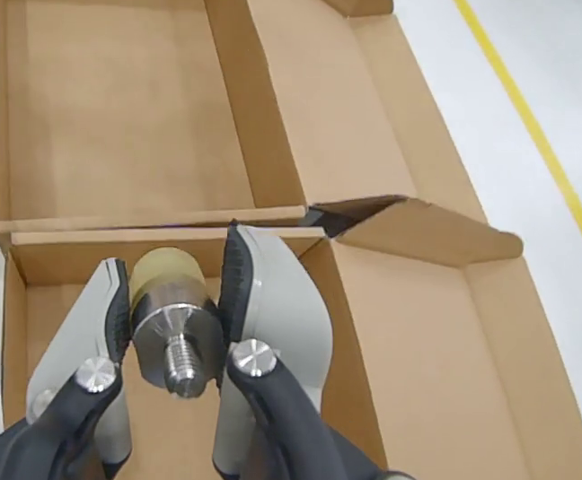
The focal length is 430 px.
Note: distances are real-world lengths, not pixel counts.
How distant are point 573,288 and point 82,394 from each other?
69.64 inches

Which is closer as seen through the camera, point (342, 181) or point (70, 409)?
point (70, 409)

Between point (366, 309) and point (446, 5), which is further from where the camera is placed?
point (446, 5)

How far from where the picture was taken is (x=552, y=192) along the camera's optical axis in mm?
1757

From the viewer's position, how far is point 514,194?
1.637 metres

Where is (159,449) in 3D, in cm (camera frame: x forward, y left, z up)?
(27.0, 8.8, -14.1)

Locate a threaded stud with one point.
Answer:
(170,333)

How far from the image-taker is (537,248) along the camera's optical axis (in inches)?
61.72

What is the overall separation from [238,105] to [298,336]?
33.9cm

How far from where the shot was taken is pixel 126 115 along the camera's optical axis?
36.4cm

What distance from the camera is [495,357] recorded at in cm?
43.9

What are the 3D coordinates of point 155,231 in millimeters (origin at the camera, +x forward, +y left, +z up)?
(264, 86, 6)

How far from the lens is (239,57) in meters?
0.401

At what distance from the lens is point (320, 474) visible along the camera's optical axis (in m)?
0.069

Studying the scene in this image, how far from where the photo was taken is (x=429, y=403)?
0.325 m

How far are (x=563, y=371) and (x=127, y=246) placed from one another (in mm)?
412

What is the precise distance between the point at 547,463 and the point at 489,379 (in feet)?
0.287

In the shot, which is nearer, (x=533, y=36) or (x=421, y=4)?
(x=421, y=4)
